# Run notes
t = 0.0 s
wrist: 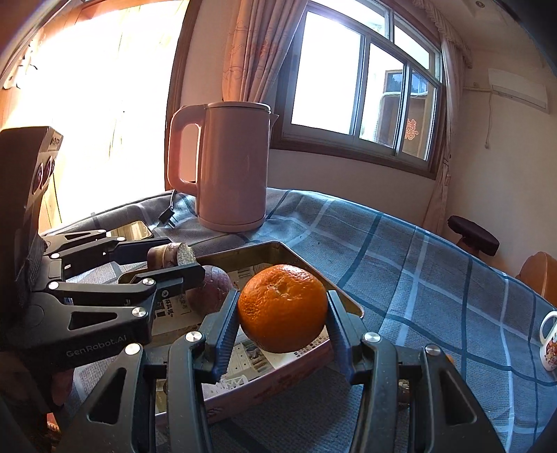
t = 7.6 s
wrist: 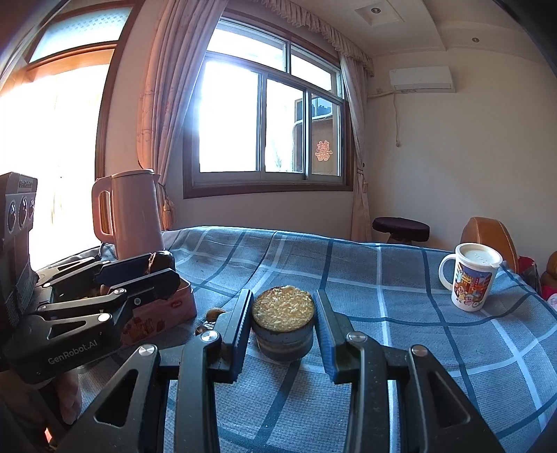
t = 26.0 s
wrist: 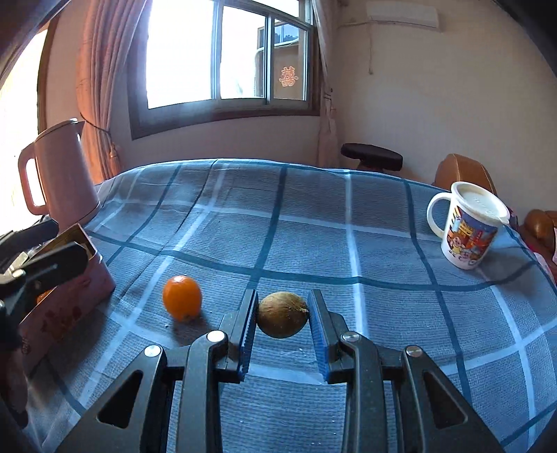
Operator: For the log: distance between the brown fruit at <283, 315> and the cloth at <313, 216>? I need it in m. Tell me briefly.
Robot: About 0.212 m.
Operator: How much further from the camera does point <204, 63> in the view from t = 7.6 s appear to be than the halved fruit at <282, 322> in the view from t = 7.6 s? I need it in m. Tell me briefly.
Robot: 0.868 m behind.
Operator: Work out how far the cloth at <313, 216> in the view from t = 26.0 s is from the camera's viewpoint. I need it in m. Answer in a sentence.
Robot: The cloth at <313, 216> in the view from t = 26.0 s sits about 0.299 m away.
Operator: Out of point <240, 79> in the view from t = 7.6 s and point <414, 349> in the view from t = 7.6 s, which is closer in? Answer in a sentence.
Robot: The nearer one is point <414, 349> in the view from t = 7.6 s.
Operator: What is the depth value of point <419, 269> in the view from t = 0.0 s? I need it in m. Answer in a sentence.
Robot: Point <419, 269> in the view from t = 0.0 s sits about 0.298 m away.
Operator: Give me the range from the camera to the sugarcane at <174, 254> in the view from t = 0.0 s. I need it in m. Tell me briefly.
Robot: Estimated at 0.139 m.
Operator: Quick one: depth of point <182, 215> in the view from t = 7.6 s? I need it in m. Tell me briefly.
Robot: Approximately 1.182 m.
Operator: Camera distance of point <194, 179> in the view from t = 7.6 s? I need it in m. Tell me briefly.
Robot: 1.222 m, roughly.
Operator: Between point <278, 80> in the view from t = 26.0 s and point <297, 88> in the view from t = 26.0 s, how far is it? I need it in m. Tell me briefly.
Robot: Best guess: 0.315 m.
